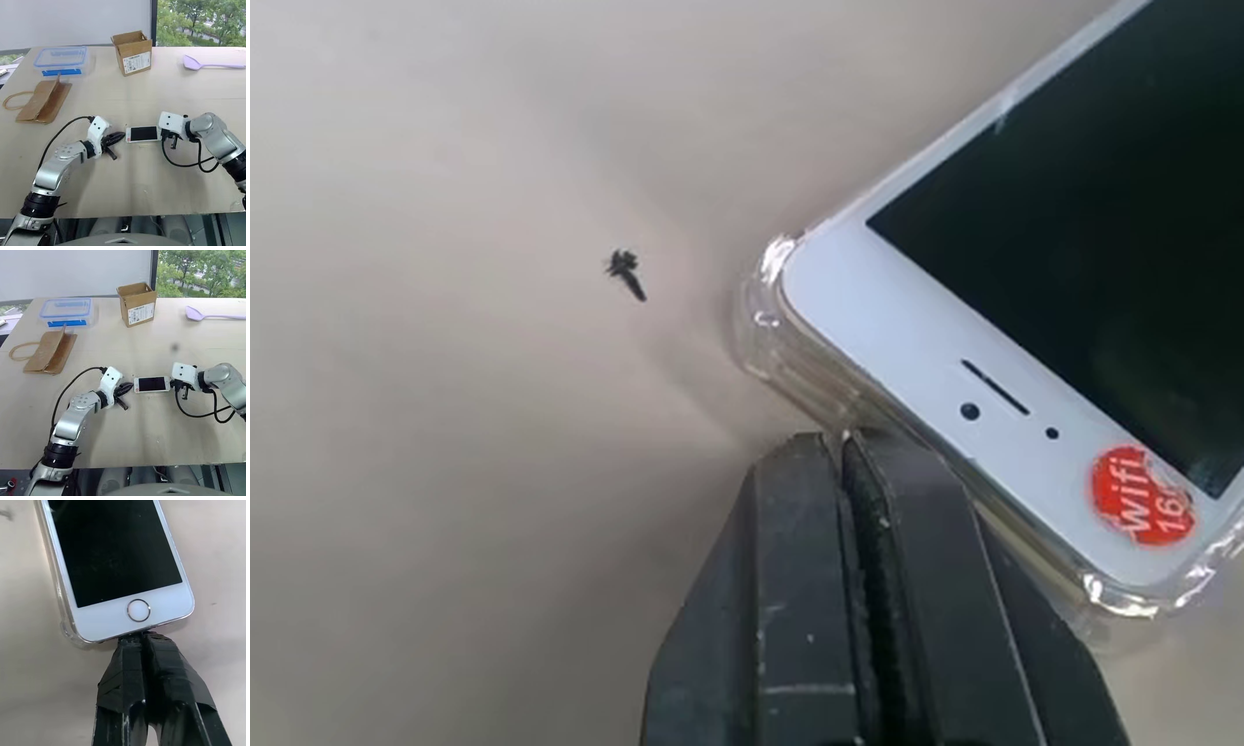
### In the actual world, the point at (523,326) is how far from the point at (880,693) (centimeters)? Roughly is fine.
7 cm

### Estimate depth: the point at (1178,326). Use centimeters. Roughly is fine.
11 cm

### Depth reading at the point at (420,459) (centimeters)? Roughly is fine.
10 cm

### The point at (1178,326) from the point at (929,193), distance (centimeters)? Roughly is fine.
4 cm

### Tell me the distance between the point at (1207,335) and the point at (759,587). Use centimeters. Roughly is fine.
8 cm

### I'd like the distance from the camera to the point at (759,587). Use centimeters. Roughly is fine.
6 cm

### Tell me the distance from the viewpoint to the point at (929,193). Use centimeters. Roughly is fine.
12 cm

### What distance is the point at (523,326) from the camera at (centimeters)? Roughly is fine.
11 cm

